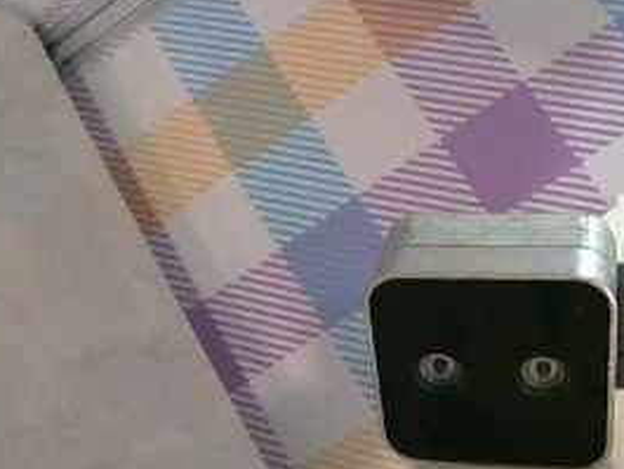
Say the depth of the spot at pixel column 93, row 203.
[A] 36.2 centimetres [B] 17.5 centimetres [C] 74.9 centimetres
[C]
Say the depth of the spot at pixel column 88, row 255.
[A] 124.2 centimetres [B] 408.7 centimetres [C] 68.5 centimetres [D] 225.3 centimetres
[C]
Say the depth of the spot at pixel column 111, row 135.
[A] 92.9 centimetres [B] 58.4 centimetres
[A]
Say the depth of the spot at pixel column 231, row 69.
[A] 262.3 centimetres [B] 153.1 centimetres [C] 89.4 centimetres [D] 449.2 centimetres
[C]
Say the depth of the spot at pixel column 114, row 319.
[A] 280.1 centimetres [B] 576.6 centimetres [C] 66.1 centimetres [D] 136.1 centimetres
[C]
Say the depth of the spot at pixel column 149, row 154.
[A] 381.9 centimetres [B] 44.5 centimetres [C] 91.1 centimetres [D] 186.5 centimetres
[C]
